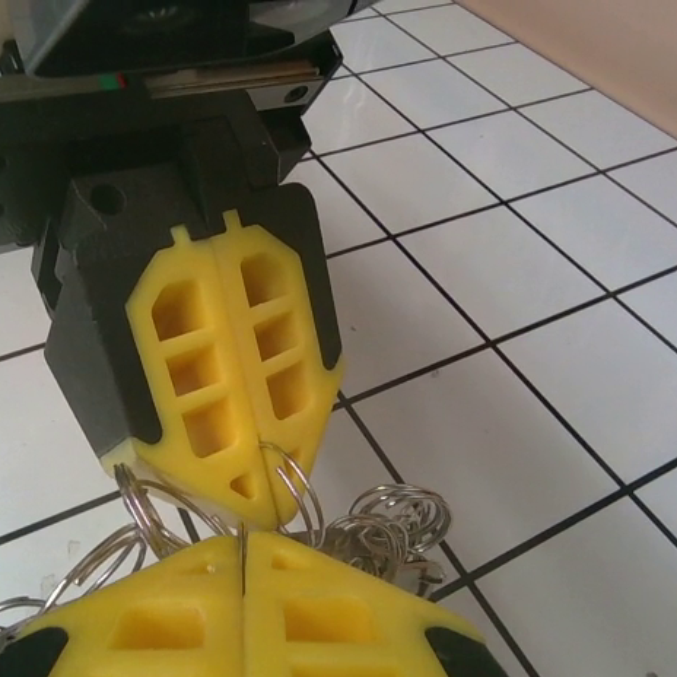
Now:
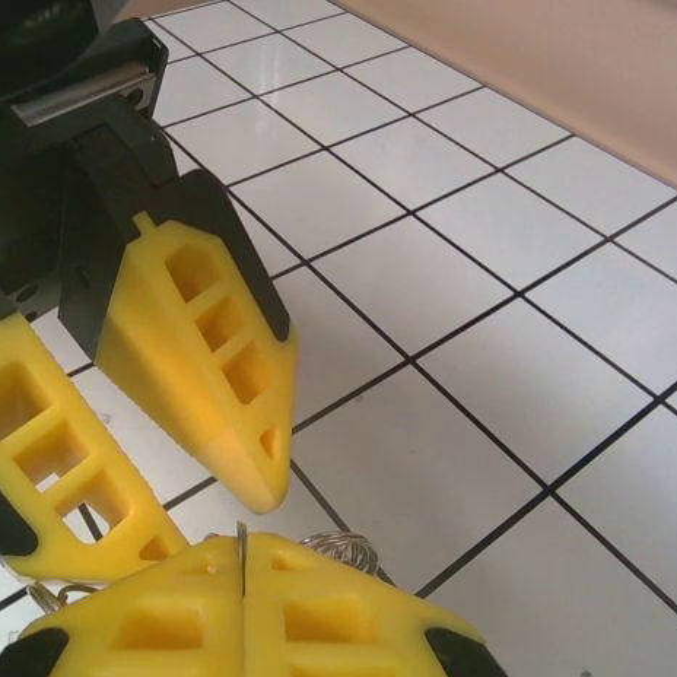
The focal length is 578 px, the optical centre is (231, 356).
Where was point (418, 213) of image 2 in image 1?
[511, 204]
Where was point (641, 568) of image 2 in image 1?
out of view
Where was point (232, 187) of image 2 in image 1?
[325, 157]
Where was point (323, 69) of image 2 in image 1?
[425, 55]
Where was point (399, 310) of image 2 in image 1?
[483, 294]
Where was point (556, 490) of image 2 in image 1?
[634, 491]
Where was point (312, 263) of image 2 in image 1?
[398, 238]
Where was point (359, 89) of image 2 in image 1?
[461, 78]
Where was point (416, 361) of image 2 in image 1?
[497, 345]
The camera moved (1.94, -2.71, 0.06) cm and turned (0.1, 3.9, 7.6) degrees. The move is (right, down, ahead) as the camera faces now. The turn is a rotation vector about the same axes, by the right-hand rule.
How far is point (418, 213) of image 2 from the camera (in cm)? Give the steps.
Match in image 1: (511, 204)
Lens distortion: small
Without the rotation = (511, 204) rotated by (-0.1, -3.9, -7.6) degrees = (442, 177)
Disparity in y = 177 - 213 = -36 px
Pixels from centre = 177 - 356 = -179 px
Depth = (focal length * move down - pixels from centre * move ahead) / disparity = (578 * (-2.71) - (-179) * 0.06) / (-36) = (-1566.38 - (-10.74)) / (-36) = -1555.64 / (-36) = 43.2 cm
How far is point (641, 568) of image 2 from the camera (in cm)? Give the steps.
Match in image 1: out of view, so can't triangulate
Depth ~ 26.7 cm
